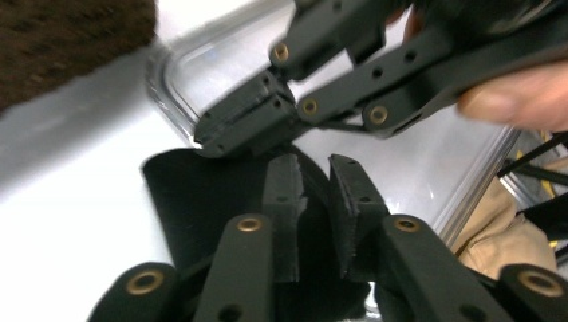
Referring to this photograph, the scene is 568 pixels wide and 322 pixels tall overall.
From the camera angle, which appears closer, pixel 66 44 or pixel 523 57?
pixel 523 57

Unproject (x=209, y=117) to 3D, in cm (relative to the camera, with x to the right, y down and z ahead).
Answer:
(-2.9, -1.7, 11.1)

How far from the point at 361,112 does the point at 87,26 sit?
0.394 feet

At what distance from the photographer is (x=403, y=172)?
0.643ft

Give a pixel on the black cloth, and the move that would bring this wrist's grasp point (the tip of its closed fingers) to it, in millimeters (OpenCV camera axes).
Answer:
(193, 201), offset (-47, 9, 6)

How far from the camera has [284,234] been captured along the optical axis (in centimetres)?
6.6

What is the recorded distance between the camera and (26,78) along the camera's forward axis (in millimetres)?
121

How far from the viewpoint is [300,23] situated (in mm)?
101

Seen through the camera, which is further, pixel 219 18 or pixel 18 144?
pixel 219 18

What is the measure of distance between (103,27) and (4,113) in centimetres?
5.8

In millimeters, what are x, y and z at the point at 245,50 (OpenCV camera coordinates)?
(-24, -69, 182)

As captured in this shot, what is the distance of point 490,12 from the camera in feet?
0.24

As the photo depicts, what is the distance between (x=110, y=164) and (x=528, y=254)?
41.2 centimetres

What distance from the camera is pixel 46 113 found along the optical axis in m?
0.14

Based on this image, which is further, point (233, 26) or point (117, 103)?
point (233, 26)

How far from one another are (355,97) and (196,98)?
10.0 centimetres

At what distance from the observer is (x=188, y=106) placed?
157 millimetres

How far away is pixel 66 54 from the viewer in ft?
0.41
